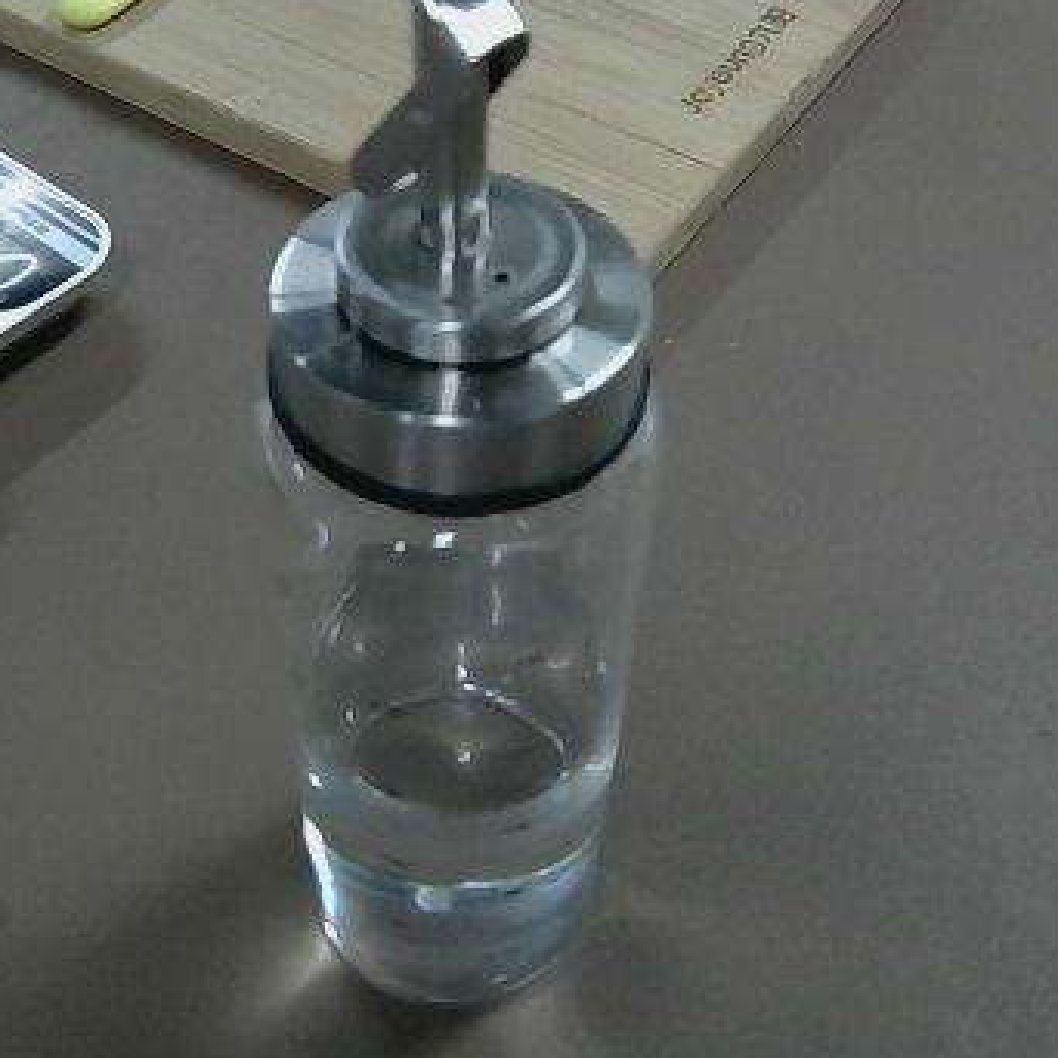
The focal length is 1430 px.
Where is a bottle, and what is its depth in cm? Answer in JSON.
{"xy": [459, 425], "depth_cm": 17.4}
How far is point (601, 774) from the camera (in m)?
0.252
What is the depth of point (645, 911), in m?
0.300
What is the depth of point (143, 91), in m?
0.477
